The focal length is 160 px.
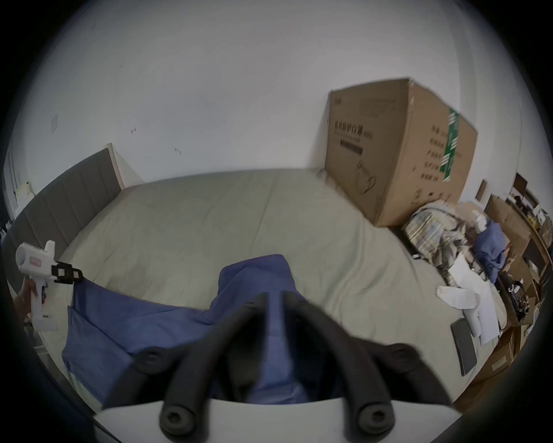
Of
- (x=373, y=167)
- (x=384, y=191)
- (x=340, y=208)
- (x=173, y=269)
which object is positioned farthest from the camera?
(x=340, y=208)

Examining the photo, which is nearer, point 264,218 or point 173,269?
point 173,269

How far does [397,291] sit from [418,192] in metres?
0.344

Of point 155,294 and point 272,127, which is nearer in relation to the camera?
point 155,294

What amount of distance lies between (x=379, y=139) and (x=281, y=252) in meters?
0.472

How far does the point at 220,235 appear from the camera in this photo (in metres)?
0.456

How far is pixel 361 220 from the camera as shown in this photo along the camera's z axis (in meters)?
0.521

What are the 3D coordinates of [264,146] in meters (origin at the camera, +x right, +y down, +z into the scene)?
(-0.067, -0.434, 0.876)

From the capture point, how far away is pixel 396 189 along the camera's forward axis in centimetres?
40.8

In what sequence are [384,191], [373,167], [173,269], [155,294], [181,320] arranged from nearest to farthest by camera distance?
[181,320] → [155,294] → [173,269] → [384,191] → [373,167]

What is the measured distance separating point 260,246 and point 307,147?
0.726 metres

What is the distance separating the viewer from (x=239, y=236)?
453mm

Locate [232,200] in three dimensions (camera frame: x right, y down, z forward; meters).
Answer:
(-0.175, -0.087, 0.625)

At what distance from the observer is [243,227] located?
1.593 ft

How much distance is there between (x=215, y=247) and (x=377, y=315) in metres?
0.419

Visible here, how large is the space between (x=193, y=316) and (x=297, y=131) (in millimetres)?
945

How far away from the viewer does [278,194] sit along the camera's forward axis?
2.159ft

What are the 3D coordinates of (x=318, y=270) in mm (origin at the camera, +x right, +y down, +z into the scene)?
(97, 112, 359)

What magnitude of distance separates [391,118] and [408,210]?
0.313 metres

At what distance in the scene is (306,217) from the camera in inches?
20.86

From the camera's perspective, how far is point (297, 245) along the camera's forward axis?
1.396 feet

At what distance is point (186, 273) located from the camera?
343 mm

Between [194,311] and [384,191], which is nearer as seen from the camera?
[194,311]
